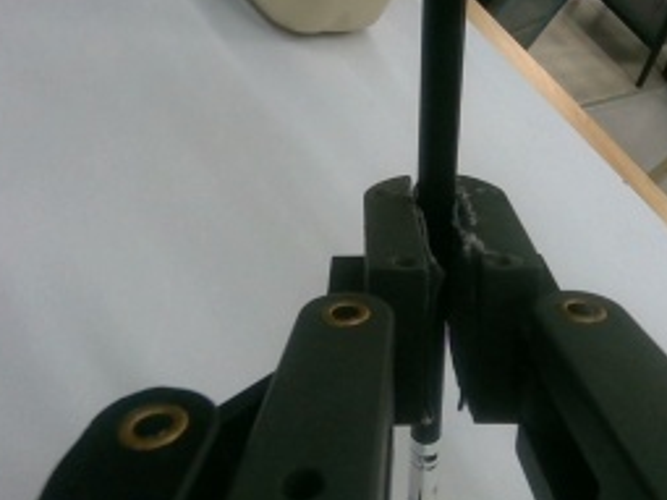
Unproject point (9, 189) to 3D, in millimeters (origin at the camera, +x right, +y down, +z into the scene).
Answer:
(-93, -18, 173)

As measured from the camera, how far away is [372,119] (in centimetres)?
28.0

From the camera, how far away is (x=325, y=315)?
76mm

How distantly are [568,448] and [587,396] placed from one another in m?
0.01

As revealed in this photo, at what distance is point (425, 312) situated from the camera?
83 millimetres

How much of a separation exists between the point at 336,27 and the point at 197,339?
0.19 meters

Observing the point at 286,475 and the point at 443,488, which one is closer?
the point at 286,475

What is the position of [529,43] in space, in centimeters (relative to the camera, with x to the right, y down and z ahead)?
(70.7, -74.5, 197.5)

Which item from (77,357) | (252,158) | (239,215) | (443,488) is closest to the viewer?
(77,357)

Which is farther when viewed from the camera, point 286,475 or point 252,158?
point 252,158

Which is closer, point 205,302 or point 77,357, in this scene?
point 77,357

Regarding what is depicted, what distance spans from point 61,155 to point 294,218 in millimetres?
79

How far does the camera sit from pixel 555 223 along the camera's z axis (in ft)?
0.98

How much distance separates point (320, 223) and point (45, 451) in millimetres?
118

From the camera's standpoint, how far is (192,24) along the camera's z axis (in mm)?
259

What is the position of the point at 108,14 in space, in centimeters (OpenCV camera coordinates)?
(-9.1, -9.6, 23.9)

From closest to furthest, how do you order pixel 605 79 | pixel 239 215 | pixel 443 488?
pixel 443 488, pixel 239 215, pixel 605 79

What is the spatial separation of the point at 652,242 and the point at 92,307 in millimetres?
319

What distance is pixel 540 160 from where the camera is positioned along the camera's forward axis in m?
0.34

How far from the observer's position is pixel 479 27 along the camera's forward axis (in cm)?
47.1

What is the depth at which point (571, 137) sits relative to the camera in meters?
0.38

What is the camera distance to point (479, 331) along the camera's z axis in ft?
0.27

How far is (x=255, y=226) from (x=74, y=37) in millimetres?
100
